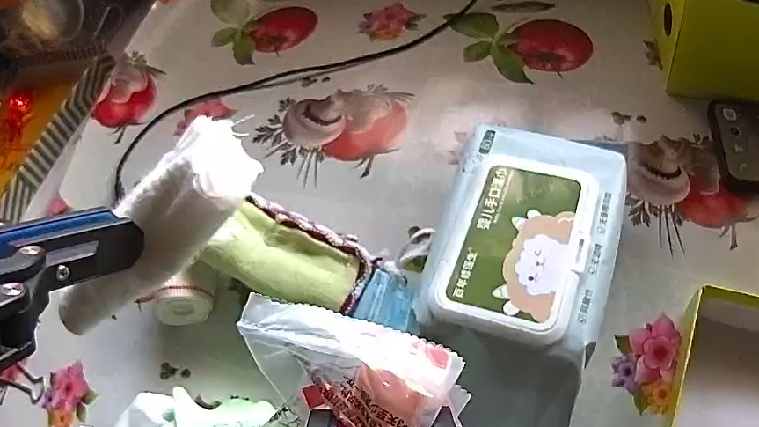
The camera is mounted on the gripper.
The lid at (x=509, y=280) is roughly 6.4 centimeters across.
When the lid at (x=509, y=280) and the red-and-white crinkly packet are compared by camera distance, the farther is the lid.
